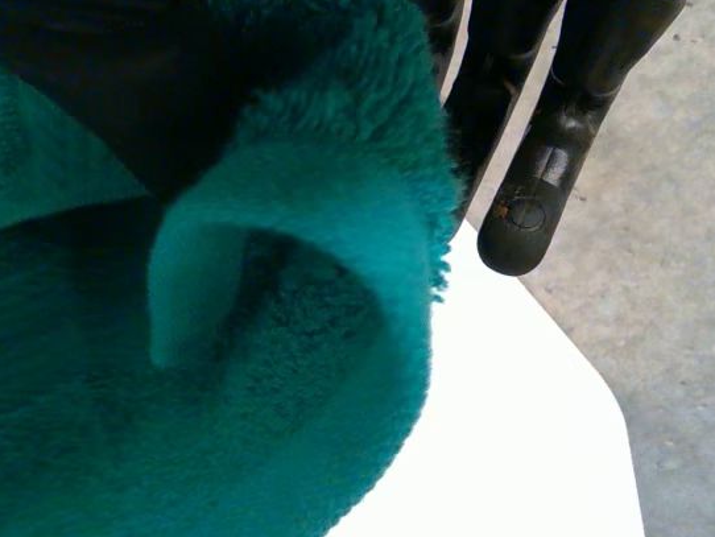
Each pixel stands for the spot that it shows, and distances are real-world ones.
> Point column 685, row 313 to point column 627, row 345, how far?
It's about 6.8 centimetres.
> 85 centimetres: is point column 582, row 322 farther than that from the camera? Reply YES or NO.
NO
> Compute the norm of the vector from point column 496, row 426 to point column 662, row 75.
~36.8 centimetres
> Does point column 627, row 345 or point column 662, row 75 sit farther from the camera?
It would be point column 627, row 345.
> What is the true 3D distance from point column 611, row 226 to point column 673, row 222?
The distance is about 5.7 centimetres.
